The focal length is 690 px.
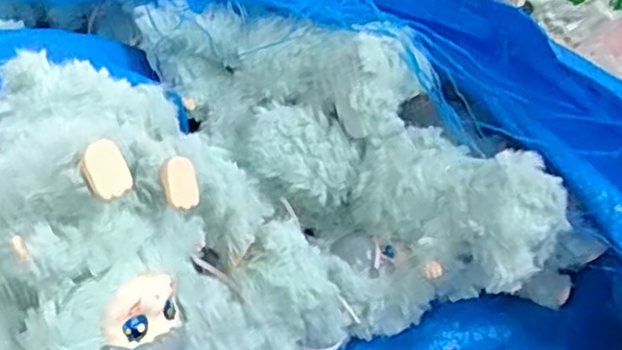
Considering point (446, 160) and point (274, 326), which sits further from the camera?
point (446, 160)

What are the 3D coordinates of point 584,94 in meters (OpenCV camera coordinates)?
(0.196, -0.059, 0.513)

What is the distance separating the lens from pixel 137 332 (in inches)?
12.47

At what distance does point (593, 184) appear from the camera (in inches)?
19.53

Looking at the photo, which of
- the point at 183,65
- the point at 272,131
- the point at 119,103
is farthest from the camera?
the point at 183,65

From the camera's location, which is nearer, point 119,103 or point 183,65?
point 119,103

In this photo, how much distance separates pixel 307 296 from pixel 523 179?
15.5cm

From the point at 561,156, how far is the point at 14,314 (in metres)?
0.382

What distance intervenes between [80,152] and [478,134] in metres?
0.326

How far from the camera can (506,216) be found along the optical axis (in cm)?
43.6

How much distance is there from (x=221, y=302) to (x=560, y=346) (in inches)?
10.30

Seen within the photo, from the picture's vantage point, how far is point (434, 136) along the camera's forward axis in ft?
1.666

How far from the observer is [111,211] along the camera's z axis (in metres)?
0.314

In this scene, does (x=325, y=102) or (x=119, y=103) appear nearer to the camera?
(x=119, y=103)

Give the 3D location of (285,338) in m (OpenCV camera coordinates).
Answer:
(-0.017, 0.102, 0.436)

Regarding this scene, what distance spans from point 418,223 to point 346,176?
2.53 inches

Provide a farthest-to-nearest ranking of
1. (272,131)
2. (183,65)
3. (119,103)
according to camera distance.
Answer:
(183,65) > (272,131) > (119,103)

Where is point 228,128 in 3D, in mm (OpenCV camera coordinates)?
(-65, -37, 533)

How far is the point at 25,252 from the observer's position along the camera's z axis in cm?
28.2

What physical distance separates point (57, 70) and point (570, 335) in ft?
1.349

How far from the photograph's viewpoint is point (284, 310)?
0.432m

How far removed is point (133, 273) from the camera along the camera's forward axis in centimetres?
32.0

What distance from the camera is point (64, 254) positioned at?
291 mm
